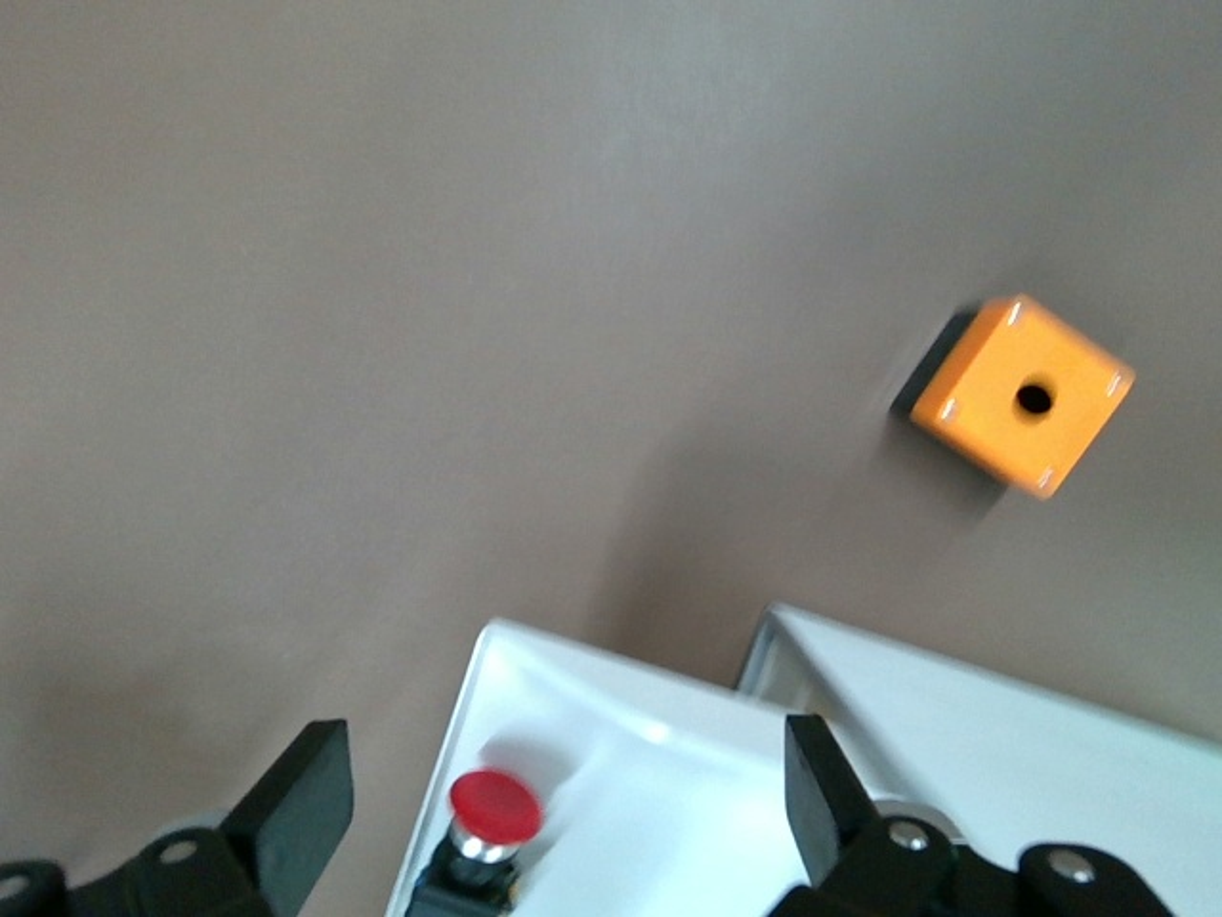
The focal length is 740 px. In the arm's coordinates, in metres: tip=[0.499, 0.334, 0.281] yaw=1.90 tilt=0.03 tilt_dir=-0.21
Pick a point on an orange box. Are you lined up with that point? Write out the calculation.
Orange box: pixel (1024, 392)
Spot straight below the gripper: (600, 493)
Offset right in the image: about 0.223 m
Offset up in the image: about 0.061 m
Image right, in the arm's axes = (cos(yaw), sin(yaw)) = (cos(1.90), sin(1.90)) = (-0.323, 0.946)
Image up, in the arm's axes = (-sin(yaw), cos(yaw)) = (-0.946, -0.323)
Move = offset right * image right + offset up * image up = 0.223 * (-0.323, 0.946) + 0.061 * (-0.946, -0.323) = (-0.130, 0.191) m
Goal = tip + move = (0.499, 0.334) + (-0.130, 0.191) = (0.369, 0.525) m
Distance to move = sqrt((-0.130)^2 + 0.191^2) = 0.231 m
Lined up (within 0.02 m)? 0.231 >= 0.02, so no
